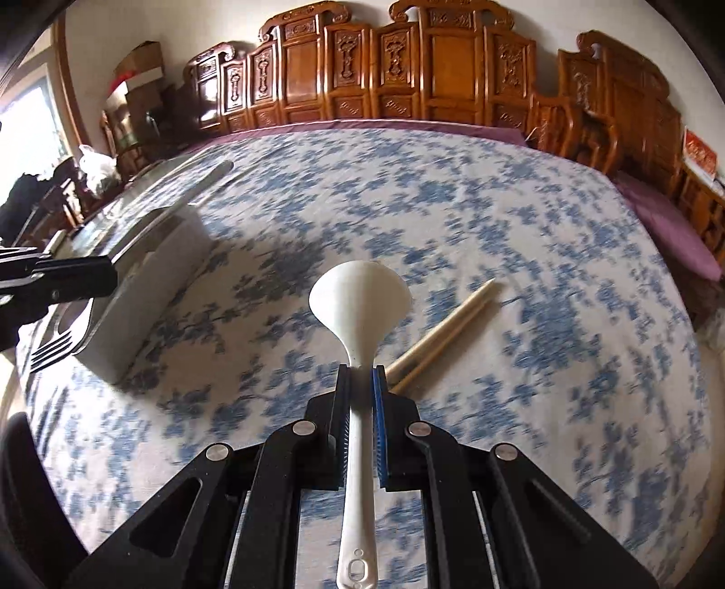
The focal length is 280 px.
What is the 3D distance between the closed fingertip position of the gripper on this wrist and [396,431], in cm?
5.0

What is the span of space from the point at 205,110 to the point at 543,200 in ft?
6.329

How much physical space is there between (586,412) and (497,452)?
13.4cm

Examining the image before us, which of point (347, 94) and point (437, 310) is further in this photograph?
point (347, 94)

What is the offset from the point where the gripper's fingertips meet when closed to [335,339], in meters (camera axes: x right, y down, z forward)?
(-0.019, -0.013, 0.064)

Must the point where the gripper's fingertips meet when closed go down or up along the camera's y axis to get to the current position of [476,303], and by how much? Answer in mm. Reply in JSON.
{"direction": "up", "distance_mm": 38}

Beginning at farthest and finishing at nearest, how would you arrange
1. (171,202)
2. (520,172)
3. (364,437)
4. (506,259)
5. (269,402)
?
(171,202) > (520,172) > (506,259) > (269,402) > (364,437)

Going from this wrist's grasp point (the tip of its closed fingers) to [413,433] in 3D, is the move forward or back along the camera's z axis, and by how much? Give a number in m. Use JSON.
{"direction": "back", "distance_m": 0.053}

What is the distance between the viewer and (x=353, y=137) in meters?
0.491

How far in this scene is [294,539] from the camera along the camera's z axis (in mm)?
44

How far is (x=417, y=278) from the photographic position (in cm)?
22.3

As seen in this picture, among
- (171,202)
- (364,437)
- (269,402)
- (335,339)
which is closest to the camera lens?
(364,437)

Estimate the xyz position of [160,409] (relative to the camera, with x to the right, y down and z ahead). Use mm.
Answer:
(-156, 80, 165)

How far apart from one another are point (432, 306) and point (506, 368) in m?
0.072

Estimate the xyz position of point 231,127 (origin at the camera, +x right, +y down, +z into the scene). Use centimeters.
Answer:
(-76.6, -105.1, 127.3)

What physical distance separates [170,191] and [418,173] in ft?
1.698

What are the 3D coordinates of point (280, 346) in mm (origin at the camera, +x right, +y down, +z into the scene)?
(-58, 29, 194)

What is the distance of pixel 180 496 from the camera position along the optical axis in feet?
0.153

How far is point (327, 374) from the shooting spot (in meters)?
0.177

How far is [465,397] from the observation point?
0.513 ft

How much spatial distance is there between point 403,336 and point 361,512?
0.419 ft

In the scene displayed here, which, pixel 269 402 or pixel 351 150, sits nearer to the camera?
pixel 269 402

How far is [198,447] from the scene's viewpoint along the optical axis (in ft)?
0.480

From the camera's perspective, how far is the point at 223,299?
232 millimetres

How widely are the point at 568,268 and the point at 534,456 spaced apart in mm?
183

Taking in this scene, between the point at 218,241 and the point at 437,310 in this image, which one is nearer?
the point at 437,310

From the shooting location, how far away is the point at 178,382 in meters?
0.180
